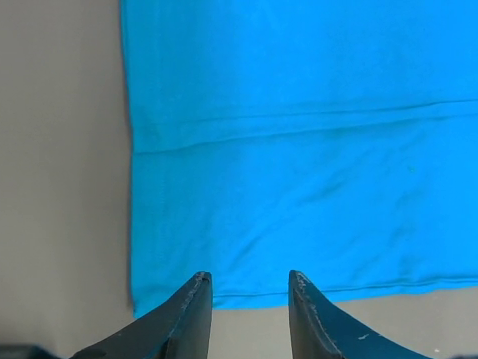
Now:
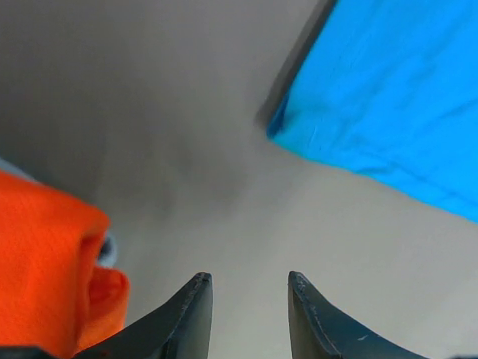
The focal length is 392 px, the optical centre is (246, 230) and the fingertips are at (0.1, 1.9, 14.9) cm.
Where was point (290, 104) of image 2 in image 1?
[134, 282]
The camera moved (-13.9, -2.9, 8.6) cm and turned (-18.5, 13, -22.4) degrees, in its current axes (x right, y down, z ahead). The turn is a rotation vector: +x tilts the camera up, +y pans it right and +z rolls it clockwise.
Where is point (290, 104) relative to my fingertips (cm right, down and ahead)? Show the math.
Match in image 1: (134, 282)
Lens distortion: small
With the camera's turn undone = (134, 282) rotated by (18.5, -13, 22.4) degrees = (39, 83)
Shift in x = 39 - 290 = -251 px
Pixels from centre = 39 - 246 = -207 px
Depth = (focal length * move right - pixels from centre * move ahead) / shift = (392 * (-13.9) - (-207) * 8.6) / (-251) = (-5448.8 - (-1780.2)) / (-251) = -3668.6 / (-251) = 14.6 cm
Right of the camera = (x - centre x) * depth / focal length = (290 - 246) * 14.6 / 392 = 1.6 cm
Down from the camera = (y - centre y) * depth / focal length = (104 - 230) * 14.6 / 392 = -4.7 cm
From the fingertips = (right, down, depth) - fingertips = (1.6, -4.7, 14.6) - (0.1, 1.9, 14.9) = (1.5, -6.6, -0.3) cm
Is that point where the fingertips would close? no
